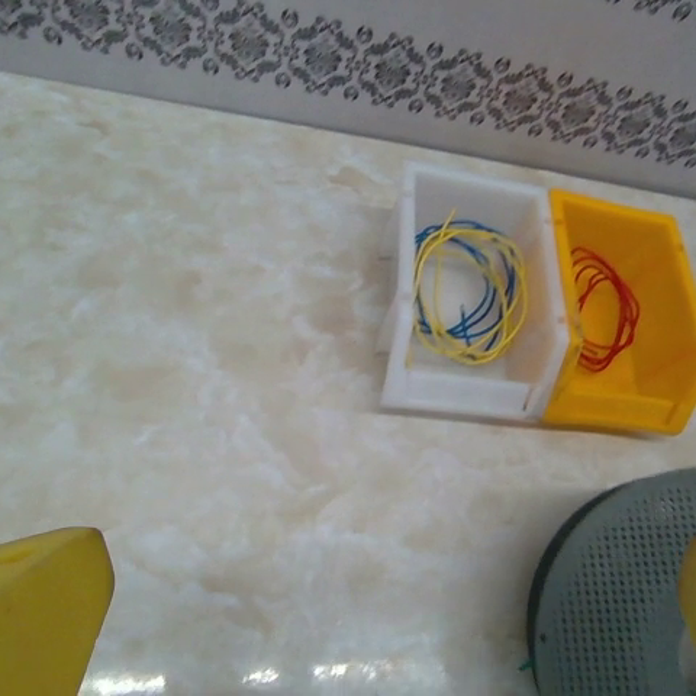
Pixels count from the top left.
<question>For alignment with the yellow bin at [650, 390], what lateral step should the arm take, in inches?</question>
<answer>Right: 8.4in.</answer>
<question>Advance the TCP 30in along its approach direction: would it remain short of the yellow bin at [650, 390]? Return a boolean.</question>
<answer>False</answer>
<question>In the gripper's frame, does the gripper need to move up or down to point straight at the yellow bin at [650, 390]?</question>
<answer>Down.</answer>
